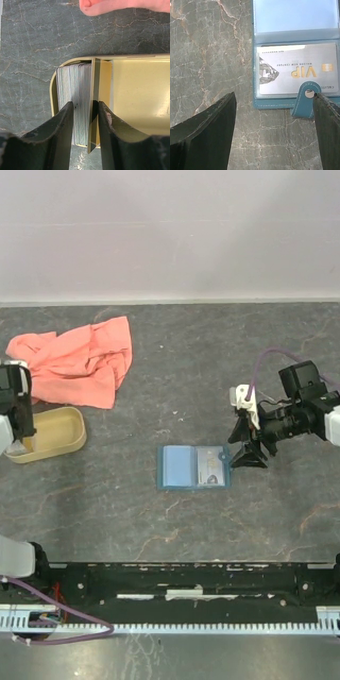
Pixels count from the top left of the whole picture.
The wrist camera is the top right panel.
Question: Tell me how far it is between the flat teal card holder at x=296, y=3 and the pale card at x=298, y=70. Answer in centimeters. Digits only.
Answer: 7.6

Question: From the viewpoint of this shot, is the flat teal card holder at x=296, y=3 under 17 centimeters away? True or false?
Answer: False.

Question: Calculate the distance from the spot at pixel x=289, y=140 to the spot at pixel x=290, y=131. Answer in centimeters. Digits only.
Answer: 0.9

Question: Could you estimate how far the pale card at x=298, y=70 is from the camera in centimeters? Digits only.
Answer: 23.7

